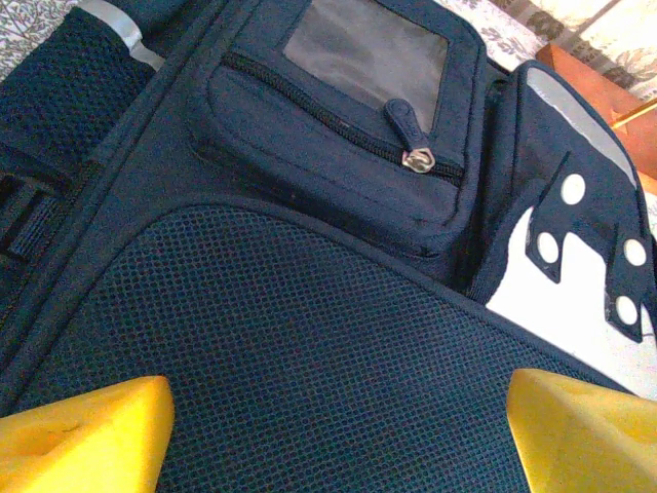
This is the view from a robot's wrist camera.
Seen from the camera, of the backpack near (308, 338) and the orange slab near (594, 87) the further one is the orange slab.
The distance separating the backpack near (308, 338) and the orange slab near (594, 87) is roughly 487 millimeters.
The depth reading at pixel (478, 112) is 204 millimeters.
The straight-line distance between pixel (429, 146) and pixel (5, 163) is 158 millimeters.
